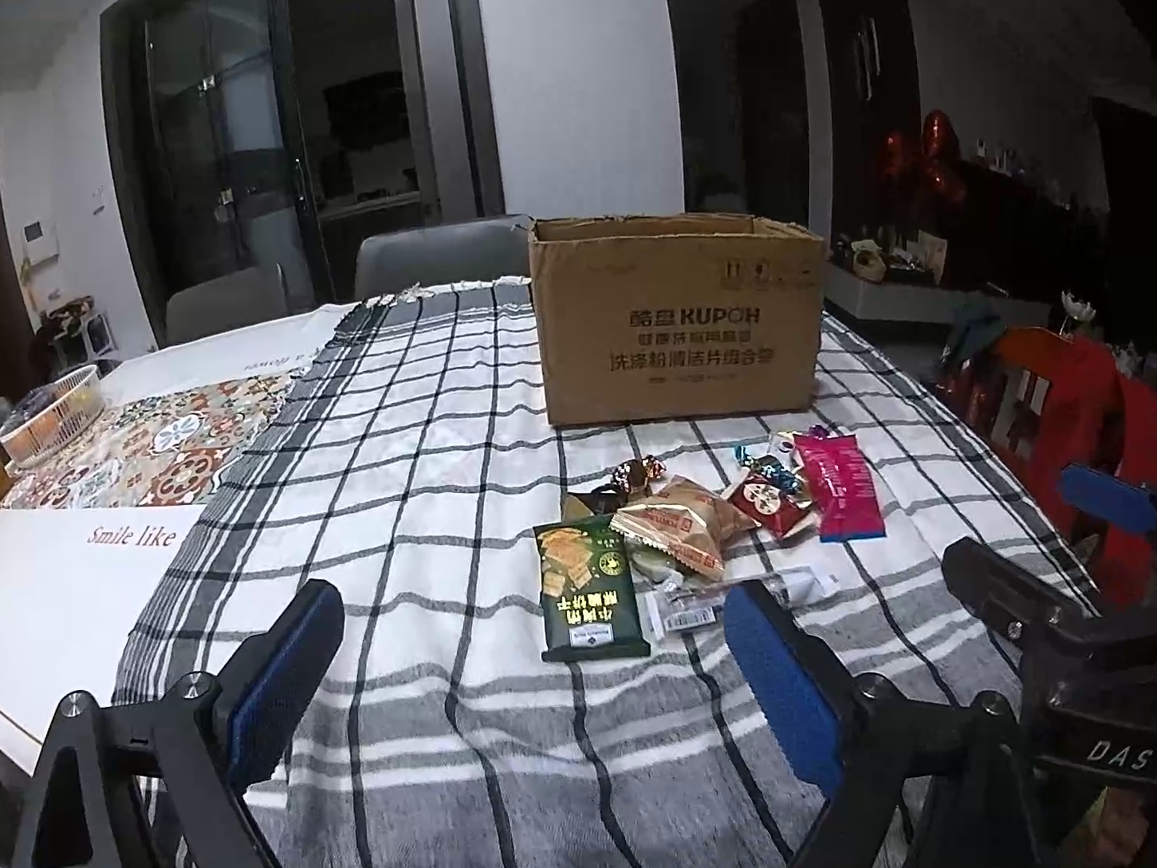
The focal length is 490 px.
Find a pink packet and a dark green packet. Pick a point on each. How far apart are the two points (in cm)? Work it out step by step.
Pink packet: at (842, 488), depth ≈ 26.3 cm
Dark green packet: at (591, 584), depth ≈ 24.3 cm
Difference in the image plane ≈ 17.0 cm
Depth difference = 26.3 - 24.3 = 2.0 cm
Total distance = √(difference in the image plane² + depth difference²) = √(17.0² + 2.0²) = 17.1 cm
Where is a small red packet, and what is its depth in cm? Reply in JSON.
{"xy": [770, 504], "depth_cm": 27.4}
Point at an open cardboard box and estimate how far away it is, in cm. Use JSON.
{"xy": [678, 325], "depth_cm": 34.3}
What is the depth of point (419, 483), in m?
0.361
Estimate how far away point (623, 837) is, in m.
0.148
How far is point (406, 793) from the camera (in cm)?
17.1
